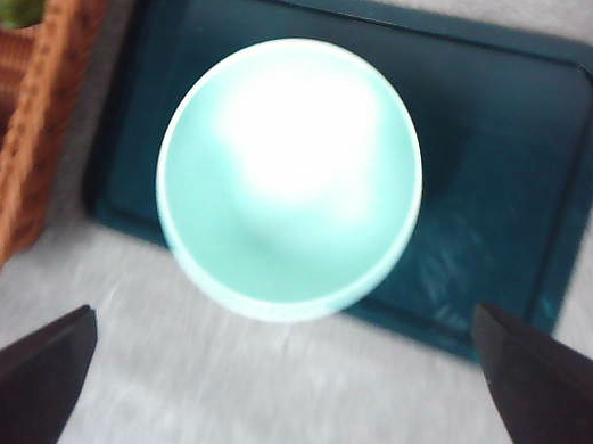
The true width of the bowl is 120 mm.
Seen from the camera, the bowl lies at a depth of 276 mm.
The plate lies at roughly 254 mm from the camera.
